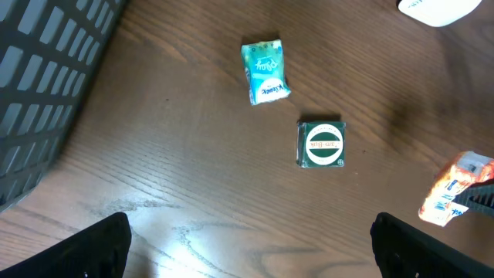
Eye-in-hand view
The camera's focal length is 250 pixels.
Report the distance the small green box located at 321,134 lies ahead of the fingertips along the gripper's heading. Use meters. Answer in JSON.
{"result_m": 0.24}
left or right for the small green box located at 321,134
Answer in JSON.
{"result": "right"}
